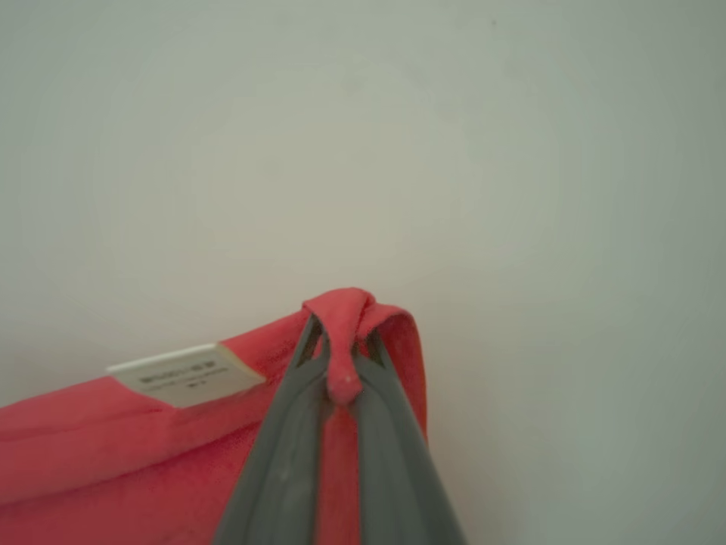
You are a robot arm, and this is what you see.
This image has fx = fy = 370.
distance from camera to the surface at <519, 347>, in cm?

about 25.4 cm

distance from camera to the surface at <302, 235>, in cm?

about 26.1 cm

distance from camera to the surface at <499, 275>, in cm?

about 24.1 cm

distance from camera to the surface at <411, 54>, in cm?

about 20.2 cm

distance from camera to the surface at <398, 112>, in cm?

about 21.7 cm

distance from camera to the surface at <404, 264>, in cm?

about 24.7 cm

